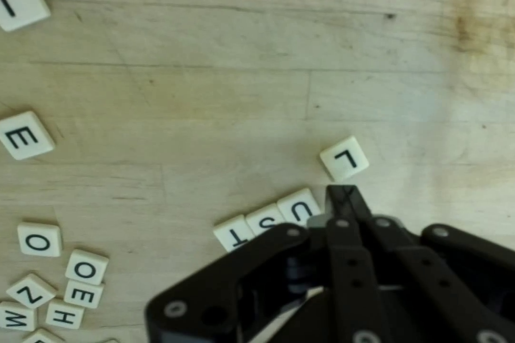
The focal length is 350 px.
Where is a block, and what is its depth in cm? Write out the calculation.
Position in the image: (23, 135)
Opposite edges: (2, 143), (45, 129)
Size in the image = √((45 - 2)² + (143 - 129)²) = 45 px
Physical size ≈ 2.0 cm
Distance from the camera = focal length × physical size / size in the image = 350 × 2.0 / 45 = 15.6 cm
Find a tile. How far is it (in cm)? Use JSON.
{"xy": [39, 237], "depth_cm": 17.9}
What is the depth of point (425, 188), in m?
0.187
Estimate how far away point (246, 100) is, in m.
0.157
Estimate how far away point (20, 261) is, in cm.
19.1
